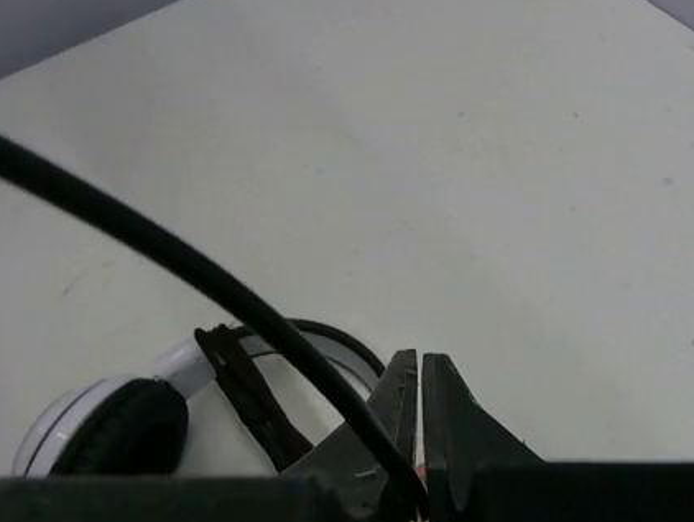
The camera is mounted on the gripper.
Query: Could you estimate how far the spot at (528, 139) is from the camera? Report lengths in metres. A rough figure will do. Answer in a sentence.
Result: The estimated depth of the spot at (528, 139) from the camera is 0.52 meters.
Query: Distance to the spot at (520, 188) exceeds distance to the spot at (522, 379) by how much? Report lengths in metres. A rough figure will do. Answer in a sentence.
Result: With the spot at (522, 379) set to zero depth, the spot at (520, 188) sits at 0.08 meters.
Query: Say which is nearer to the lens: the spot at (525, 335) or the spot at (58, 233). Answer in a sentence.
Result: Between the spot at (525, 335) and the spot at (58, 233), the lens is nearest to the spot at (525, 335).
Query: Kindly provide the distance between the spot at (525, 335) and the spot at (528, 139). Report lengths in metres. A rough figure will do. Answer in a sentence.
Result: The 3D distance between the spot at (525, 335) and the spot at (528, 139) comes to 0.18 meters.
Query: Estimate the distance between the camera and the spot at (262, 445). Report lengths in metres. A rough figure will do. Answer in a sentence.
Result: The depth at the spot at (262, 445) is 0.39 meters.
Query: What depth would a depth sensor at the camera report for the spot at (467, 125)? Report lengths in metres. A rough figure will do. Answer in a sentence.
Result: The image puts the spot at (467, 125) at a depth of 0.54 meters.
